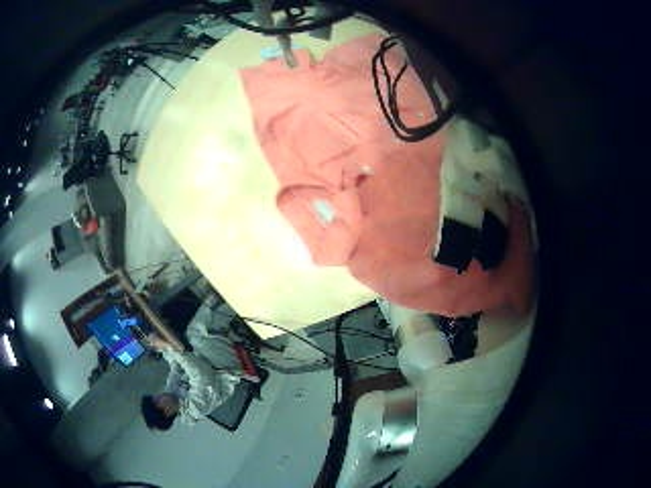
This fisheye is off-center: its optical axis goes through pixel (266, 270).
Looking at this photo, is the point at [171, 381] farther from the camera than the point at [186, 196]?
yes
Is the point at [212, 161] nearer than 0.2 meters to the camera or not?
no
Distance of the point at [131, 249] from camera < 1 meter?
no
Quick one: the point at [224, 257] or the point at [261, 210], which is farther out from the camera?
the point at [224, 257]
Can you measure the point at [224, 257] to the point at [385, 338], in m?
0.513 meters
